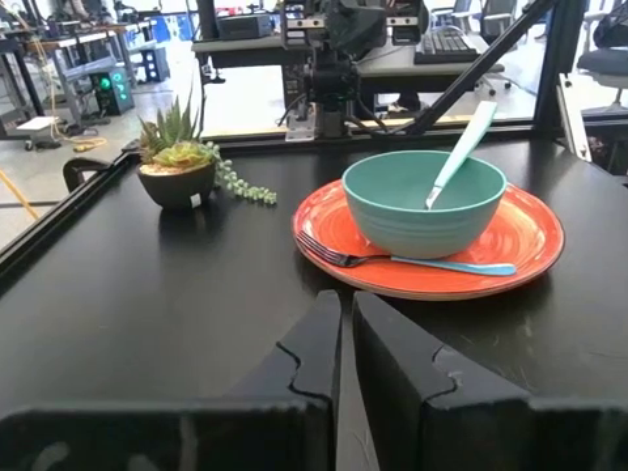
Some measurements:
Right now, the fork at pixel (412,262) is 12.0 inches from the gripper tips.
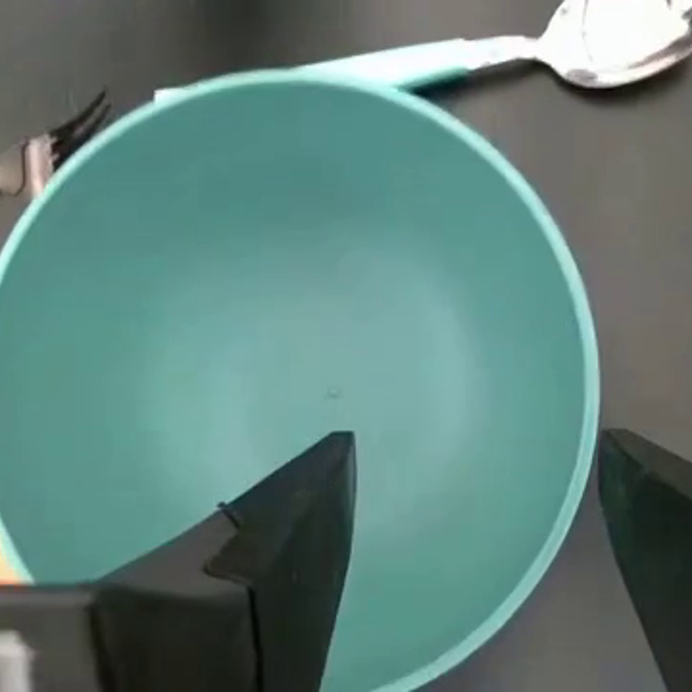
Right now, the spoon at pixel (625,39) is 6.6 inches from the gripper tips.
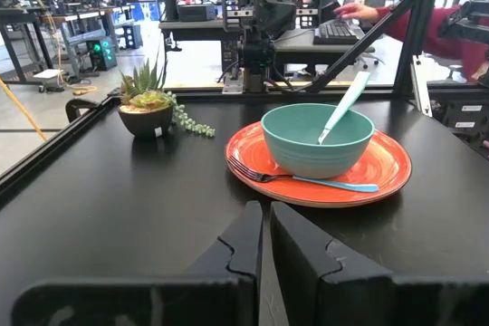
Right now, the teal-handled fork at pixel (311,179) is 12.1 inches from the gripper tips.
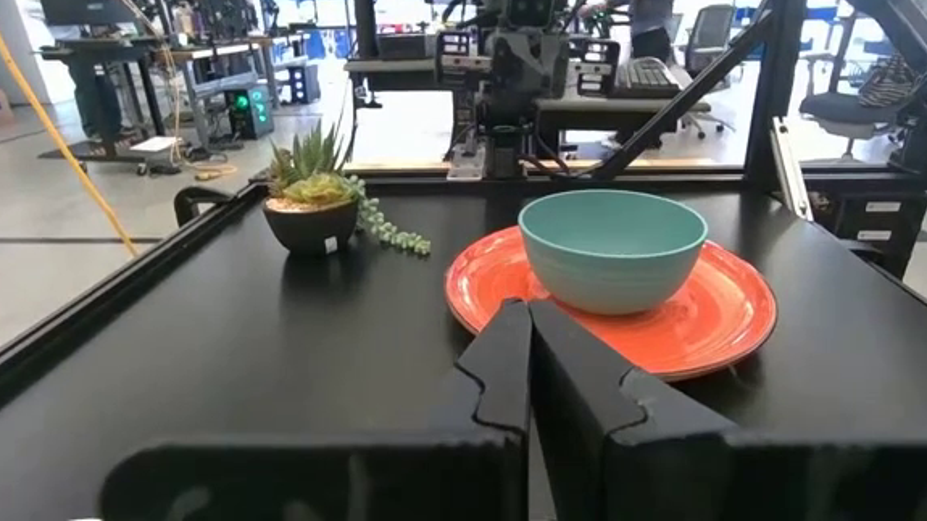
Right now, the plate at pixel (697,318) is 13.8 inches from the gripper tips.
